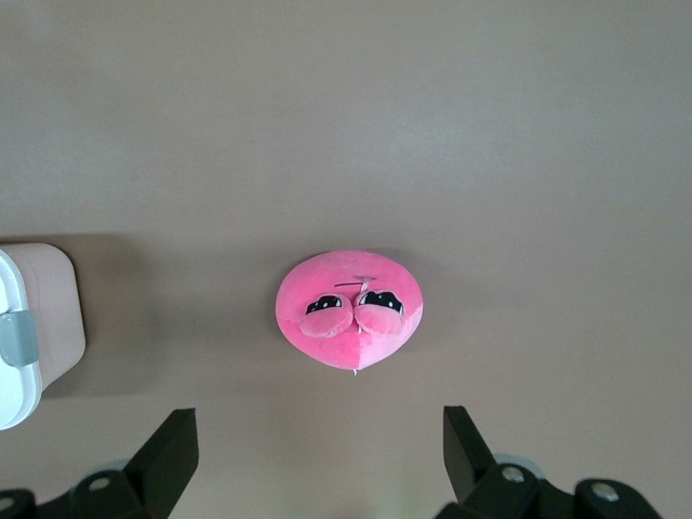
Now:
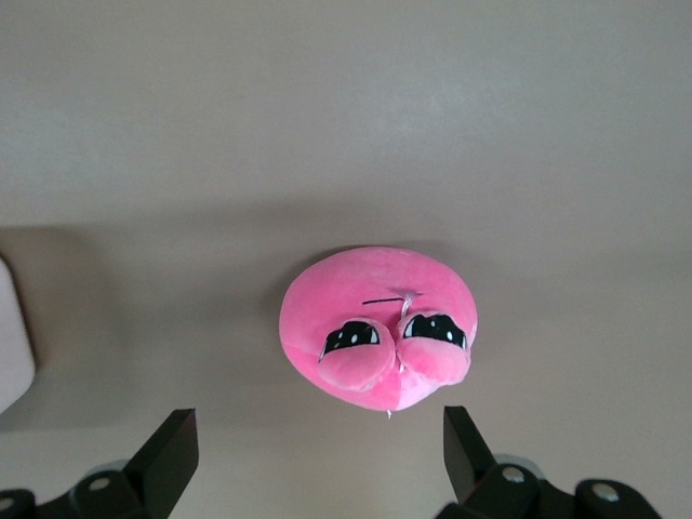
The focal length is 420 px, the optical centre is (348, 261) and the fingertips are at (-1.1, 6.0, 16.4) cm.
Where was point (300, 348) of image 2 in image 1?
[289, 320]
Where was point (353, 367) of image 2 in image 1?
[322, 321]
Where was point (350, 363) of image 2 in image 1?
[321, 319]
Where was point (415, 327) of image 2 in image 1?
[367, 298]
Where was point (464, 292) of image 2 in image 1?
[411, 282]
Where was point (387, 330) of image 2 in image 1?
[348, 300]
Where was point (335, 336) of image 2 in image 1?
[313, 305]
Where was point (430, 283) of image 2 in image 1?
[385, 274]
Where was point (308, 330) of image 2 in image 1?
[295, 306]
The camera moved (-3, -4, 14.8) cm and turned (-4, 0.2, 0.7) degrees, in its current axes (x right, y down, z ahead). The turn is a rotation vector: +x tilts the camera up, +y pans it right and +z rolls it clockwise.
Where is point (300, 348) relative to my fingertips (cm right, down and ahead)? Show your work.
In image 1: (289, 320)
Lens distortion: small
With the camera's turn undone = (289, 320) rotated by (4, -0.2, -0.7) degrees = (288, 291)
Disparity in y = 291 - 348 = -57 px
Pixels from centre = 291 - 261 = 30 px
Depth = (focal length × move down - pixels from centre × move ahead) / disparity = (420 × (-4) - 30 × 14.8) / (-57) = (-1680 - 444) / (-57) = -2124 / (-57) = 37.3 cm
Right of the camera = (x - centre x) × depth / focal length = (300 - 348) × 37.3 / 420 = -4.3 cm
Down from the camera = (y - centre y) × depth / focal length = (348 - 261) × 37.3 / 420 = 7.7 cm
From the fingertips = (right, down, depth) - fingertips = (-4.3, 7.7, 37.3) - (-1.1, 6.0, 16.4) = (-3.2, 1.7, 20.9) cm
Between the fingers? no
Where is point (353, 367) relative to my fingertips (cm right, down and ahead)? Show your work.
In image 1: (322, 321)
Lens distortion: small
With the camera's turn undone = (322, 321) rotated by (4, -0.2, -0.7) degrees = (321, 292)
Disparity in y = 292 - 367 = -75 px
Pixels from centre = 292 - 261 = 31 px
Depth = (focal length × move down - pixels from centre × move ahead) / disparity = (420 × (-4) - 31 × 14.8) / (-75) = (-1680 - 458.8) / (-75) = -2138.8 / (-75) = 28.5 cm
Right of the camera = (x - centre x) × depth / focal length = (353 - 348) × 28.5 / 420 = 0.3 cm
Down from the camera = (y - centre y) × depth / focal length = (367 - 261) × 28.5 / 420 = 7.2 cm
From the fingertips = (right, down, depth) - fingertips = (0.3, 7.2, 28.5) - (-1.1, 6.0, 16.4) = (1.4, 1.2, 12.1) cm
Between the fingers? no
